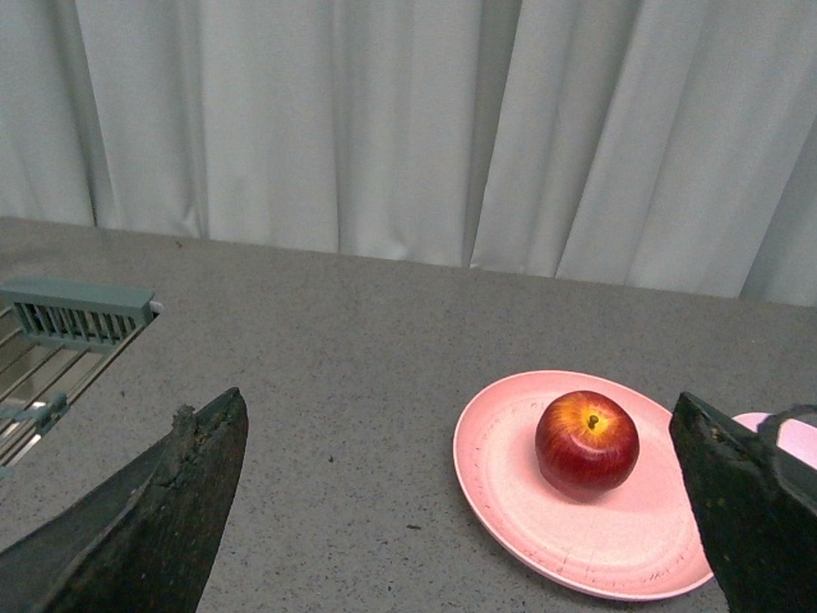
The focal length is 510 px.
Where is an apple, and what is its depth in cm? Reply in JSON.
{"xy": [589, 447], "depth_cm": 38.6}
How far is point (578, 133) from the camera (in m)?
0.648
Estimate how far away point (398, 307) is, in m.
0.663
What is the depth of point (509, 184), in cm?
67.7
